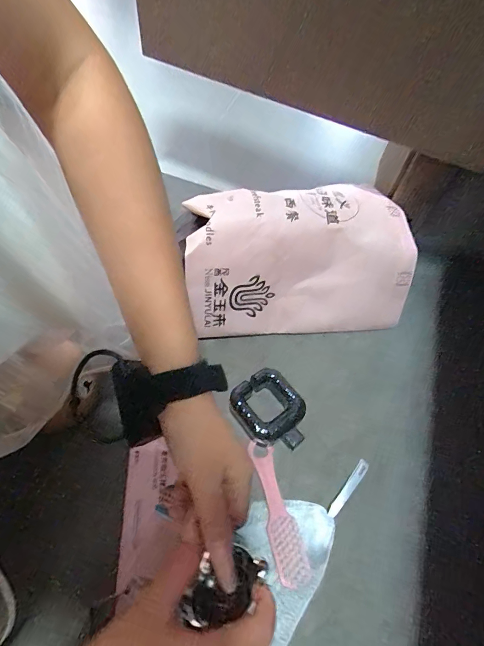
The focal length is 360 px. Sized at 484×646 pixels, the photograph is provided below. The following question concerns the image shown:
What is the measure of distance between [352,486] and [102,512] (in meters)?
0.273

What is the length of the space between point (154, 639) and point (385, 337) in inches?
17.84

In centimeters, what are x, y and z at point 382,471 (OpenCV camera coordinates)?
(16.9, 17.8, 43.9)

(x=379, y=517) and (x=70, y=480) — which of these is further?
(x=379, y=517)

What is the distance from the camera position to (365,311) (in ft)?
1.736

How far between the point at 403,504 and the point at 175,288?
37.2 cm

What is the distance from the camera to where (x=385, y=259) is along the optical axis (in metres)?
0.494

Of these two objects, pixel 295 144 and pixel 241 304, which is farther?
pixel 295 144

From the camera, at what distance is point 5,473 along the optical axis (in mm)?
351

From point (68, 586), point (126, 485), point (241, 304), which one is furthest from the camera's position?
point (241, 304)

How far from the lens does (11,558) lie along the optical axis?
332 millimetres

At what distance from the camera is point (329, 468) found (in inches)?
17.21

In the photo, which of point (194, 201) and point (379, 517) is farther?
point (194, 201)

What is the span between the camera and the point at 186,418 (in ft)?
0.833

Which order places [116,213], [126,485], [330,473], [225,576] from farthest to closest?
[330,473] > [126,485] > [116,213] > [225,576]

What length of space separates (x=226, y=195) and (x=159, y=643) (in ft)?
1.411

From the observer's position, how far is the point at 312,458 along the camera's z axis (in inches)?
17.44

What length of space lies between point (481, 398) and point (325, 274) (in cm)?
24.8

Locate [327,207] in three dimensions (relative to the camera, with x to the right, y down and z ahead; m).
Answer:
(0.112, -0.151, 0.479)

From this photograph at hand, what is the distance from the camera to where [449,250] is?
55.8cm

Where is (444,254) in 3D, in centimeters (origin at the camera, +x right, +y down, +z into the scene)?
(31.4, -10.6, 56.5)

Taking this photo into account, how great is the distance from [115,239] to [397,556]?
42.9cm

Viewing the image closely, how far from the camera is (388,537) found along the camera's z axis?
0.405 m
